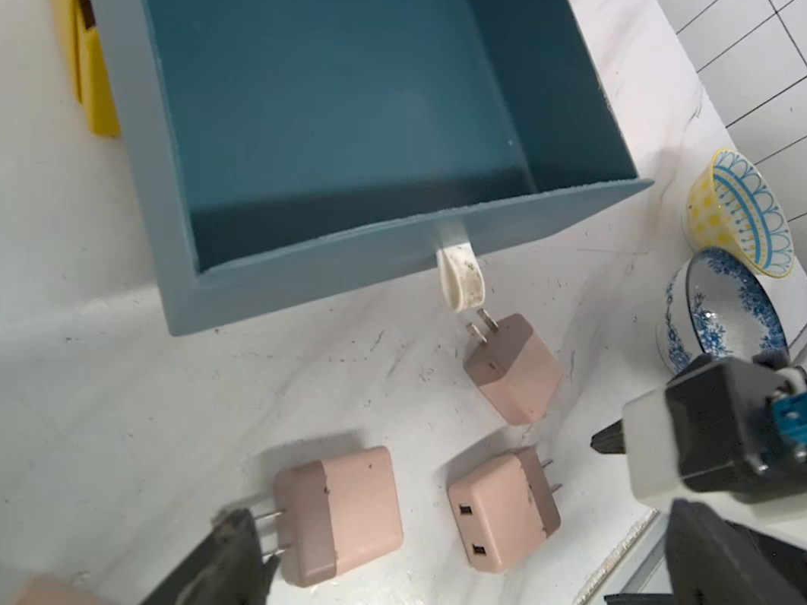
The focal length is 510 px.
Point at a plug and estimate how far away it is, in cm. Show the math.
Pixel: (504, 508)
Endpoints: (460, 536), (549, 486)
Apparent size = √((549 − 460)² + (536 − 486)²) = 102 px
Actual size ≈ 5.2 cm
Depth = focal length × actual size ÷ apparent size = 510 × 5.2 ÷ 102 = 26.0 cm
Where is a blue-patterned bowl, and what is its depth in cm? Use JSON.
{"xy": [722, 321], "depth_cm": 43.3}
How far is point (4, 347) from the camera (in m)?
0.188
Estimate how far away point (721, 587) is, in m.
0.069
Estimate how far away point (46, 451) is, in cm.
18.4
